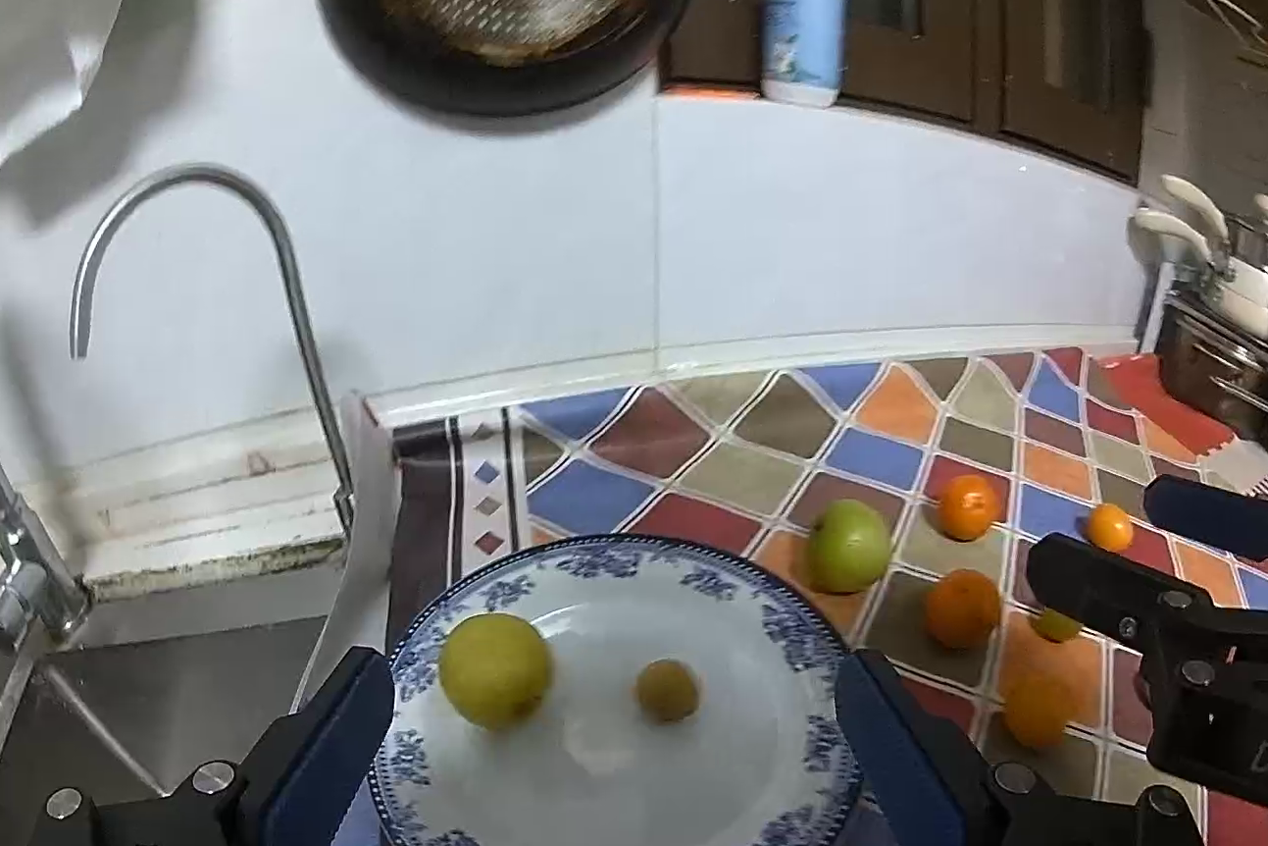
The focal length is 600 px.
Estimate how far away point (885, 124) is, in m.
0.373
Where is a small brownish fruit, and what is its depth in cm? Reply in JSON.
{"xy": [668, 689], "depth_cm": 24.3}
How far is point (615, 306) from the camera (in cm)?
41.2
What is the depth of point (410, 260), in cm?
35.4
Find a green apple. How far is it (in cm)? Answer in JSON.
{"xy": [849, 547], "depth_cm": 28.9}
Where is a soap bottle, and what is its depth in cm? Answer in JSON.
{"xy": [805, 10], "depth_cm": 31.7}
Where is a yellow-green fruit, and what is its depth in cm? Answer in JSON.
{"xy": [494, 669], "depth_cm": 22.7}
